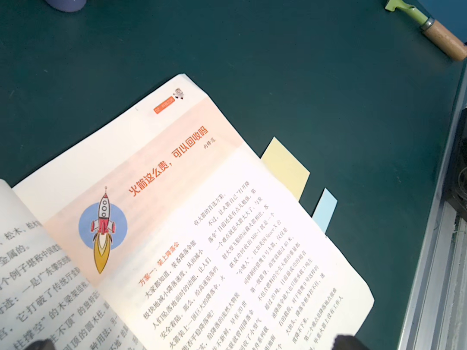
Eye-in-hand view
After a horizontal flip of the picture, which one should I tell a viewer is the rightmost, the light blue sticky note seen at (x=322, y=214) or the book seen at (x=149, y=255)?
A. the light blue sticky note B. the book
B
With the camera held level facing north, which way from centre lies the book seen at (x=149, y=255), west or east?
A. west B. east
A
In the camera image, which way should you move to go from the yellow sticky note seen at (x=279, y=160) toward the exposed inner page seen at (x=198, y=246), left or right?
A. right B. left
B
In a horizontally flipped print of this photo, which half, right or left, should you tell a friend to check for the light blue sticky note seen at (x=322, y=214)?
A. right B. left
B
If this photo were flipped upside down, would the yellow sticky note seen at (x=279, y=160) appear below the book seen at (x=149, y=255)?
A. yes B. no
A
